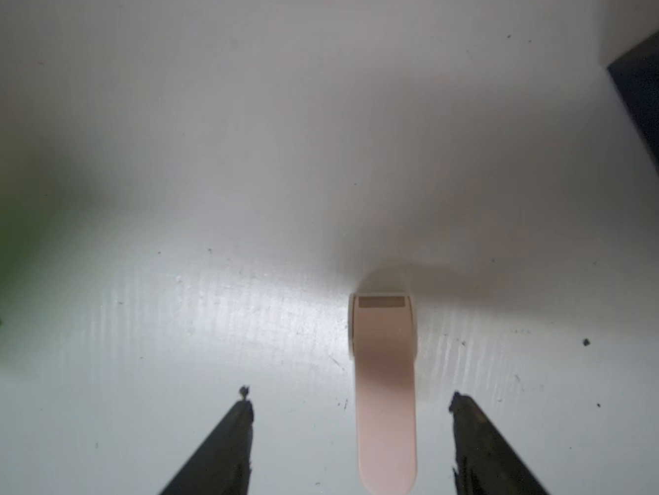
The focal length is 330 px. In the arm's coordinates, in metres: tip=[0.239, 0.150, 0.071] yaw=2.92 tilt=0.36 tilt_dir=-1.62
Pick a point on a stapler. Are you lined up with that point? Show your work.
Stapler: at (385, 403)
Where the gripper would land: (353, 371)
Gap right in the image: about 0.012 m
Gap up in the image: about -0.011 m
Image right, in the arm's axes = (cos(yaw), sin(yaw)) = (cos(2.92), sin(2.92)) = (-0.976, 0.220)
Image up, in the arm's axes = (-sin(yaw), cos(yaw)) = (-0.220, -0.976)
Move = gap right * image right + gap up * image up = 0.012 * (-0.976, 0.220) + (-0.011) * (-0.220, -0.976) = (-0.009, 0.013) m
New position = tip + move = (0.239, 0.150) + (-0.009, 0.013) = (0.230, 0.163) m
Distance to move = sqrt((-0.009)^2 + 0.013^2) = 0.016 m
Lined up (within 0.02 m)? 0.016 < 0.02, so yes
